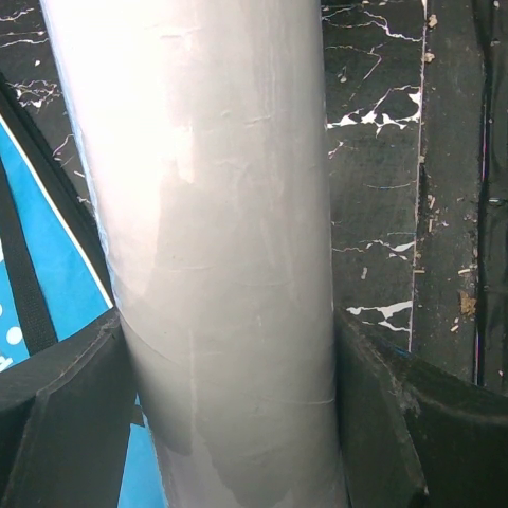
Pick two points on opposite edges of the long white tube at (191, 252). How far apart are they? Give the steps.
Physical size ≈ 5.0 cm
Edge pixels: (108, 257), (330, 246)
Size in the image = √((330 - 108)² + (257 - 246)²) = 222 px
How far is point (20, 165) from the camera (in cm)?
33.4
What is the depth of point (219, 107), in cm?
8.5
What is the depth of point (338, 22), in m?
0.30
